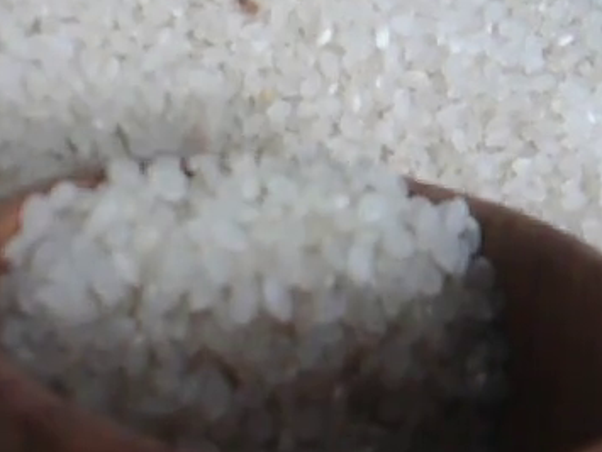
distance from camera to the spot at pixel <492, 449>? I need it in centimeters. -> 10.7 cm
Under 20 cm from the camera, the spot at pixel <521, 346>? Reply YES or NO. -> YES
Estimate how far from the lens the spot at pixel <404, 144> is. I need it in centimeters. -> 13.0 cm
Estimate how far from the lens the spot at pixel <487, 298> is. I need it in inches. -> 4.2 in
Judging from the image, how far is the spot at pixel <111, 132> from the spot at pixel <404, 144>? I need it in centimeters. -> 4.5 cm
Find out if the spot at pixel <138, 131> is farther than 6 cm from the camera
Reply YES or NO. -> YES
